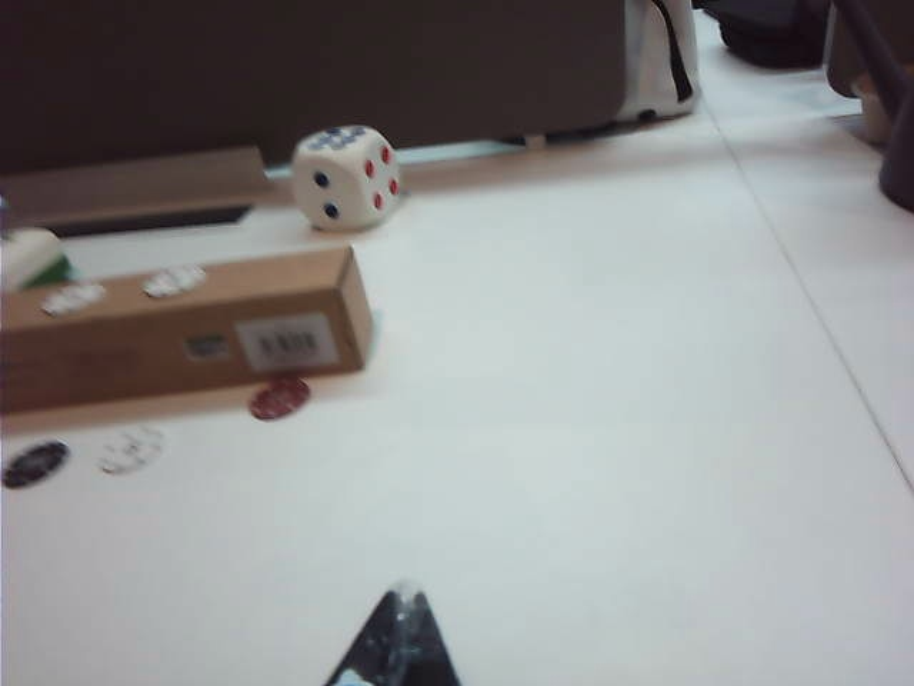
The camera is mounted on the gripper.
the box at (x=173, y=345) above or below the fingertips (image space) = above
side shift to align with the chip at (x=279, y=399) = left: 11.9 cm
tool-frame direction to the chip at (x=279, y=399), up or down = down
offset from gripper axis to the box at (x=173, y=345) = left: 19.0 cm, down: 14.5 cm
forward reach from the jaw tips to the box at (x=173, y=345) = 29.9 cm
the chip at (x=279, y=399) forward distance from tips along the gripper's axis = 27.8 cm
